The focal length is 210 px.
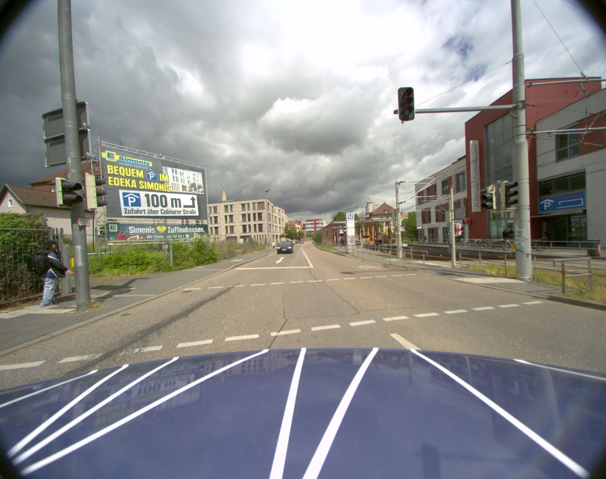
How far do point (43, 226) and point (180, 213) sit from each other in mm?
9412

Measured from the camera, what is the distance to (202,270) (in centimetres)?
1208

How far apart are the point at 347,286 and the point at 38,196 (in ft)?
90.3

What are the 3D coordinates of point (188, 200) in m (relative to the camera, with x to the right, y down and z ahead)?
(-8.52, -3.04, 15.71)

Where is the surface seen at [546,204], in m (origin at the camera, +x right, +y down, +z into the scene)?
(23.04, -3.59, 20.22)

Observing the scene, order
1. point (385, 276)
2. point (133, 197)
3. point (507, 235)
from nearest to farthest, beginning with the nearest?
1. point (385, 276)
2. point (133, 197)
3. point (507, 235)

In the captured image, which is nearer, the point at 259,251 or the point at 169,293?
the point at 169,293

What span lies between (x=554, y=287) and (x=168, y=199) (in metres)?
19.3

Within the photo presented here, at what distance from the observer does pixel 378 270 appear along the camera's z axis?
11.1 m

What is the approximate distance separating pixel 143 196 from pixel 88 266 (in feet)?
16.2

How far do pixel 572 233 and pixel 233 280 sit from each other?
29214mm

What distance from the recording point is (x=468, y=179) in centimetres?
2842

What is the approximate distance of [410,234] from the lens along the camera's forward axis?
65492 millimetres

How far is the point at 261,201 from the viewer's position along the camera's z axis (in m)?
64.8

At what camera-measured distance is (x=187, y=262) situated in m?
12.6

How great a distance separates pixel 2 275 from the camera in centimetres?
530

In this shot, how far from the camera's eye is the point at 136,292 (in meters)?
7.25

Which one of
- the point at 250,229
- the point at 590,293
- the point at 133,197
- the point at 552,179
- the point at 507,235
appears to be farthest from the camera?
the point at 250,229

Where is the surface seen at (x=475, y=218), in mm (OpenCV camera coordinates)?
(22239, -3030, 27548)

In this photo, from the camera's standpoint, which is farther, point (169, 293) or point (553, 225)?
point (553, 225)

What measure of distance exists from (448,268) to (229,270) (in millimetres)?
11913

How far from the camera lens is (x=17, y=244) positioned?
5596mm

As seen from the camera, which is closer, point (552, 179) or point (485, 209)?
point (485, 209)
